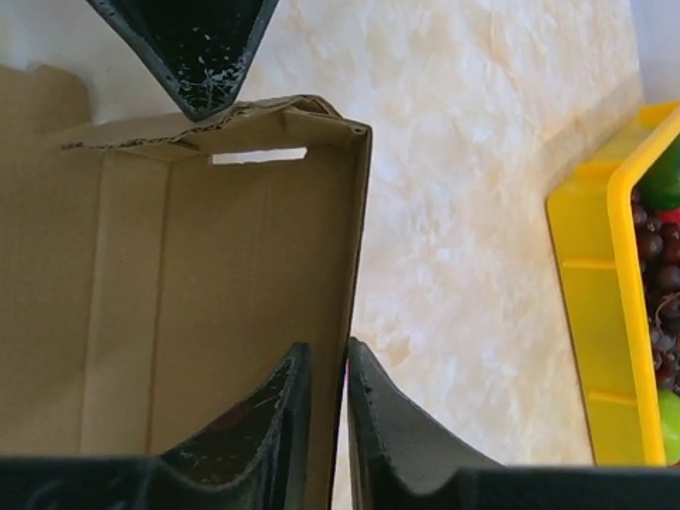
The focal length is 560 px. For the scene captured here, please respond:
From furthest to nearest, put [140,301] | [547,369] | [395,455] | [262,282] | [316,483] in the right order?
[547,369] > [140,301] > [262,282] > [316,483] > [395,455]

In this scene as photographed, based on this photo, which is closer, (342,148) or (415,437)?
(415,437)

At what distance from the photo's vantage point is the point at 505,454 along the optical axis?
0.383 metres

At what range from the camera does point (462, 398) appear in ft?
1.131

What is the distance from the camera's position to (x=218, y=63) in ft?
0.409

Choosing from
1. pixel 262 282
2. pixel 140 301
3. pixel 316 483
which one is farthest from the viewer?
pixel 140 301

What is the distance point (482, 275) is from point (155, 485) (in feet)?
1.107

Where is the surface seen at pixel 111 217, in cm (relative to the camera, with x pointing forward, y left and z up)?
(18.8, 7.7, 1.3)

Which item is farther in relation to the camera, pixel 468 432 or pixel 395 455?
pixel 468 432

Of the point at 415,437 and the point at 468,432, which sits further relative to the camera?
the point at 468,432

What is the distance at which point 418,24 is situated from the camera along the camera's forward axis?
305 millimetres

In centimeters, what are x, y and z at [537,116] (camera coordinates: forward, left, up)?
(40.0, -14.2, 9.9)

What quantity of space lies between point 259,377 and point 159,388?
0.049 metres

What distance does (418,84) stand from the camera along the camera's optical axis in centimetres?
30.6

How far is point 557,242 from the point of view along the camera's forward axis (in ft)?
1.364

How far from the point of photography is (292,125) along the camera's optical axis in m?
0.147

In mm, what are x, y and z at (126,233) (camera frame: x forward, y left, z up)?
(191, 73, 7)

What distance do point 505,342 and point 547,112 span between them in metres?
0.172

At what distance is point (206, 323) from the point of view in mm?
180

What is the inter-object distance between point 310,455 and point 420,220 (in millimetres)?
188

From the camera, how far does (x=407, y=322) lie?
30.5cm

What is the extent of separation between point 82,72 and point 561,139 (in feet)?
1.160

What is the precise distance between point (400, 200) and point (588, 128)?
9.88 inches
